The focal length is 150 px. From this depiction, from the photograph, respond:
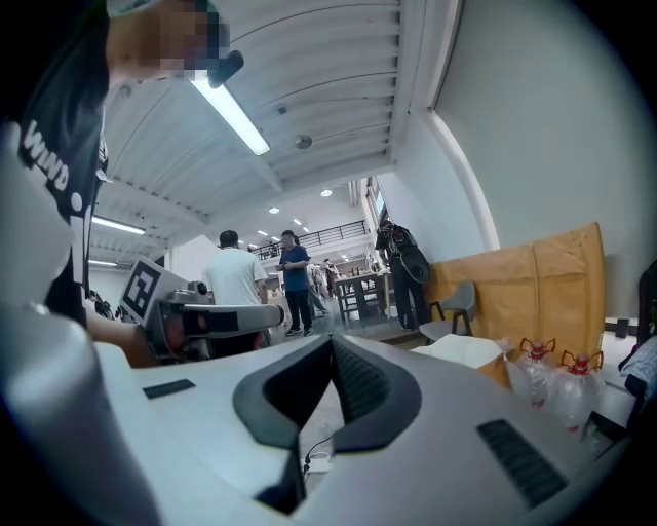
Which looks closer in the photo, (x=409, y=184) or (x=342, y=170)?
(x=409, y=184)

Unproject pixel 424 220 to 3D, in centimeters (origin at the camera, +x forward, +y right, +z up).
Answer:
(184.5, 126.1, 49.9)

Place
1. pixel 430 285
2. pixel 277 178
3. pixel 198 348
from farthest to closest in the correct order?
pixel 277 178
pixel 430 285
pixel 198 348

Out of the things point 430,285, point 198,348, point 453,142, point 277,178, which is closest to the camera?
point 198,348

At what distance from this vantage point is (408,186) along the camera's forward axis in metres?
2.05

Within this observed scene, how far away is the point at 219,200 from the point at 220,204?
145mm

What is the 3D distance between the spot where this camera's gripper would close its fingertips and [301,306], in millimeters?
2380

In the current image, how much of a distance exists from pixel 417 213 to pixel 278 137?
6.970 ft

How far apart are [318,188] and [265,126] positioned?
4.246 feet

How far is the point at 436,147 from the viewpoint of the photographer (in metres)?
1.14

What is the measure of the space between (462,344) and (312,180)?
8.970ft

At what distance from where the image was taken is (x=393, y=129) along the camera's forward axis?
1664mm

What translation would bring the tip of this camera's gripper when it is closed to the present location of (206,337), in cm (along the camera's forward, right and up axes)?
(2.1, -12.2, -3.1)

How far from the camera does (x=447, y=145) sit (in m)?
1.06

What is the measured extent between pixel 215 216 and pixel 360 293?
335.2 cm

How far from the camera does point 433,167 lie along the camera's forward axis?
1.32 metres

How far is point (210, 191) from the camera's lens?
7.184 ft

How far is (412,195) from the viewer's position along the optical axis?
6.608ft

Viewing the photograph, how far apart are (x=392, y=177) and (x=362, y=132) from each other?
1.09 meters

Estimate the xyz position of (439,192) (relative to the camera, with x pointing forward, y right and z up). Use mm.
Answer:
(1355, 1156, 684)

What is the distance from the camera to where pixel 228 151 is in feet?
5.18

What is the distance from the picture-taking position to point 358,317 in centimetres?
273.3

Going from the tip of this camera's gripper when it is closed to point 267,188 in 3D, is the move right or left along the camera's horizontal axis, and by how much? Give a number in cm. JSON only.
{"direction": "left", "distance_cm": 111.3}

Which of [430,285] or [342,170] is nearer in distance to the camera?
[430,285]

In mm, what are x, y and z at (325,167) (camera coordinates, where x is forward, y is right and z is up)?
(2399, -60, 1515)

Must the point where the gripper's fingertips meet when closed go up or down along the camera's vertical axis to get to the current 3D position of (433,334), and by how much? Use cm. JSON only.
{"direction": "down", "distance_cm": 57.9}
